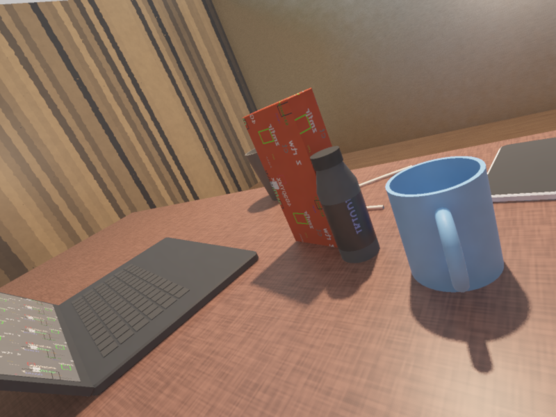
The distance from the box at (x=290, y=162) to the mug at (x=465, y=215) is 7.3 inches.
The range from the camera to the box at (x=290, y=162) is 13.5 inches.
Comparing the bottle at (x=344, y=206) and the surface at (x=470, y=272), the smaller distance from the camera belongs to the surface at (x=470, y=272).
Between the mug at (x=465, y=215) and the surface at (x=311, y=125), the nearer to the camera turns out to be the mug at (x=465, y=215).
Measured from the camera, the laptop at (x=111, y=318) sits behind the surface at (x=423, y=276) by 6.1 inches.
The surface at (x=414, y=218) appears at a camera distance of 8.7 inches.
